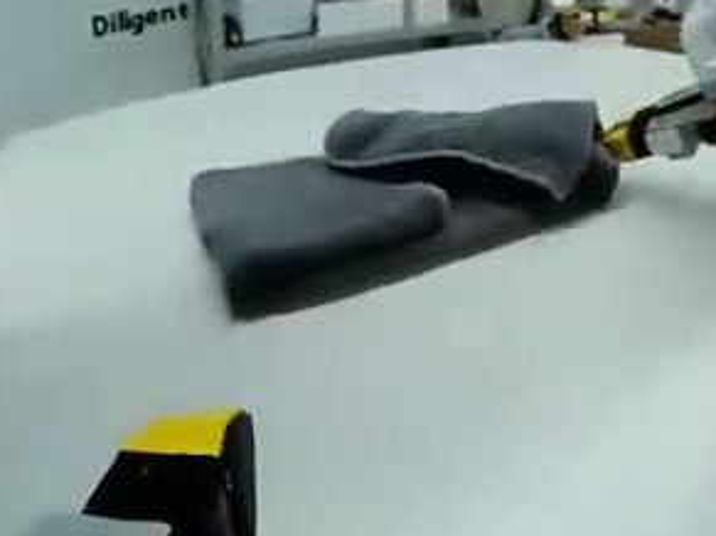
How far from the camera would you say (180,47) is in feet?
8.097

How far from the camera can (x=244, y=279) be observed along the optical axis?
0.310m

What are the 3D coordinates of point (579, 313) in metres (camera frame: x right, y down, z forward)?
(0.122, 0.028, 0.274)

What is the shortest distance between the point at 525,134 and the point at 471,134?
0.045 metres

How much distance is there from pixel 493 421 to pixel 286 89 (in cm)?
85.5

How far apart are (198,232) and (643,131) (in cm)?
37.4

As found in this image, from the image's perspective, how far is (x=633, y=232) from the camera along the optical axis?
0.340 metres

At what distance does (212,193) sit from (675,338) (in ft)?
1.257

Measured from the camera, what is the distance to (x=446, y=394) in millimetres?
240

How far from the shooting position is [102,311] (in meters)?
0.336

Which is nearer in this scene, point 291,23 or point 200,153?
point 200,153

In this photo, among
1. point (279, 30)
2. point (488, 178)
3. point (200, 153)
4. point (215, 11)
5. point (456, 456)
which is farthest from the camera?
point (279, 30)

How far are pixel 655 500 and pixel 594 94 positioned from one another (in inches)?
27.73

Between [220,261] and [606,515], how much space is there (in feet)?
0.877

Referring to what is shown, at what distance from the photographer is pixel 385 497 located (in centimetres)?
19.5

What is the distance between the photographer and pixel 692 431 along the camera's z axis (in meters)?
0.185

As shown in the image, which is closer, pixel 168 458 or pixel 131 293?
pixel 168 458

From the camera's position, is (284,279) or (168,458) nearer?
(168,458)

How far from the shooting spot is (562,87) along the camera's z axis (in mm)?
782

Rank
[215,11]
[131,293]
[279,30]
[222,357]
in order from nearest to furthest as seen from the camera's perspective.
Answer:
[222,357]
[131,293]
[215,11]
[279,30]

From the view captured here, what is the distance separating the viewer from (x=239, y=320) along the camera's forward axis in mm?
314

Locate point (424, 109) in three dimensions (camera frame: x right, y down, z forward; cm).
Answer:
(9.0, -22.3, 71.0)

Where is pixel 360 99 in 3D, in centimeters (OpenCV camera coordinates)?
(-0.3, -26.3, 79.9)
